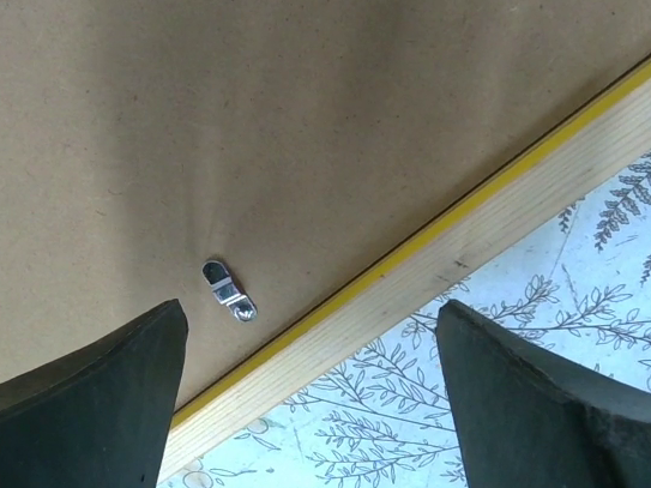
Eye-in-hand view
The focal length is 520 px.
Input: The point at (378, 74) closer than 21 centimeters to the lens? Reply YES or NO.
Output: YES
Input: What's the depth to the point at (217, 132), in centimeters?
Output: 14.9 centimeters
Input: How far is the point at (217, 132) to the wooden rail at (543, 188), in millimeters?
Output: 92 millimeters
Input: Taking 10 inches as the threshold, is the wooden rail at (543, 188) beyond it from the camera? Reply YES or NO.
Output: NO
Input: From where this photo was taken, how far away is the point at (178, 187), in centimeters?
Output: 15.7 centimeters
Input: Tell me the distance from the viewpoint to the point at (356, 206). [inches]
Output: 6.1 inches
